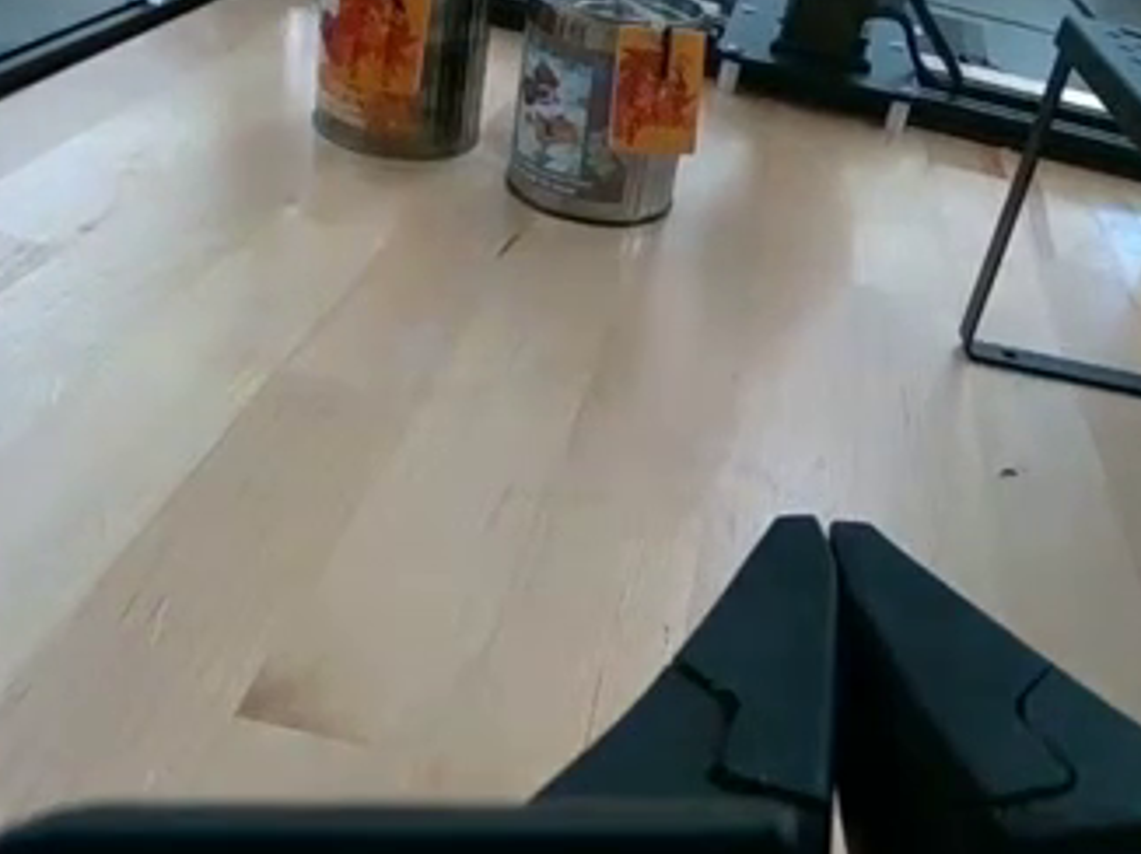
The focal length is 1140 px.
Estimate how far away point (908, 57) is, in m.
0.753
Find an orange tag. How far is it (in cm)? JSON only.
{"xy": [656, 54], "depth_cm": 45.8}
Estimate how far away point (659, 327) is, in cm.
43.0
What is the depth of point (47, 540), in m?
0.274
